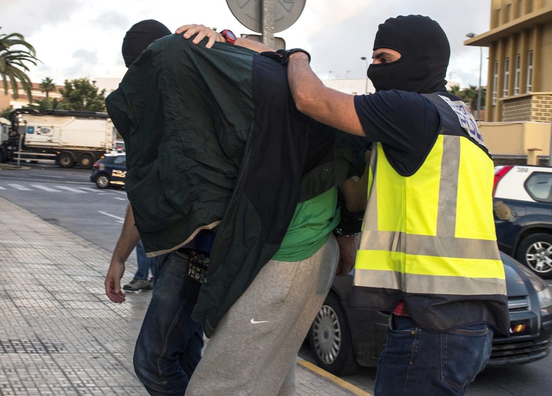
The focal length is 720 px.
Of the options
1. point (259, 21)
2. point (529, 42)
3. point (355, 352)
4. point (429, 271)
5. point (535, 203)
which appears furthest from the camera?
point (529, 42)

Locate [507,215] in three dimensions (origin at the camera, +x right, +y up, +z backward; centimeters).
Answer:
(385, -29, -1204)

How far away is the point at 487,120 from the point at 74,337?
38667mm

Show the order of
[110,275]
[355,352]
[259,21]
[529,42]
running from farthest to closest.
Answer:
1. [529,42]
2. [355,352]
3. [259,21]
4. [110,275]

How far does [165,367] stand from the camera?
104 inches

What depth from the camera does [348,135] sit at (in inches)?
93.4

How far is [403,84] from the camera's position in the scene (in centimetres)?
230

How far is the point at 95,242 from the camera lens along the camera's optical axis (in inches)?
481

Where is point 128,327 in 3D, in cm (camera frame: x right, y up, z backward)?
(-116, -102, -570)

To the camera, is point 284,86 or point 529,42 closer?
point 284,86

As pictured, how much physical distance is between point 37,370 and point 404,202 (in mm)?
3003

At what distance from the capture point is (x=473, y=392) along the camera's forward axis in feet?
17.8

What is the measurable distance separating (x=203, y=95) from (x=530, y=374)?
476 cm

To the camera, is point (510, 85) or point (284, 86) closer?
point (284, 86)

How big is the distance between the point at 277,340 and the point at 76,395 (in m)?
2.11

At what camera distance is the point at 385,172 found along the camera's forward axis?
218cm

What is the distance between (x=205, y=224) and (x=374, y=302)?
0.56 m

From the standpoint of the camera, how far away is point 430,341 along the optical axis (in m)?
2.14

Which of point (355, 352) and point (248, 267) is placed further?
point (355, 352)

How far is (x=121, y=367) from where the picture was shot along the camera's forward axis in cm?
458

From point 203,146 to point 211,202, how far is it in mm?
173

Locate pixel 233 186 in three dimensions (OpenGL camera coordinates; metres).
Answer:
(-0.13, 0.03, -2.24)

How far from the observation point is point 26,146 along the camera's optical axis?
42062 millimetres
